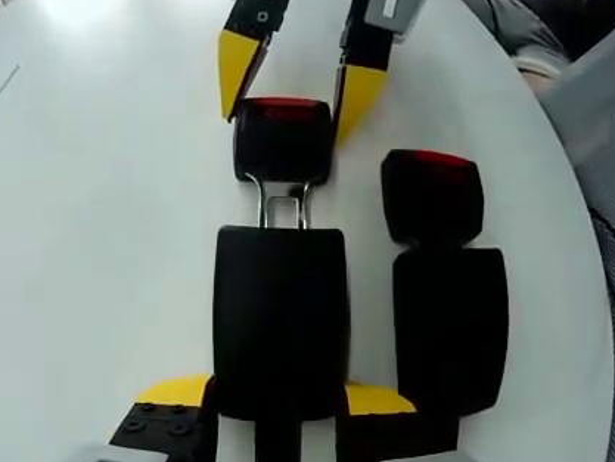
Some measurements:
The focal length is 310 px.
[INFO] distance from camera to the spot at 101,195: 15 centimetres
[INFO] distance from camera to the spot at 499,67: 26 centimetres
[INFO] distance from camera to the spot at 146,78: 19 centimetres
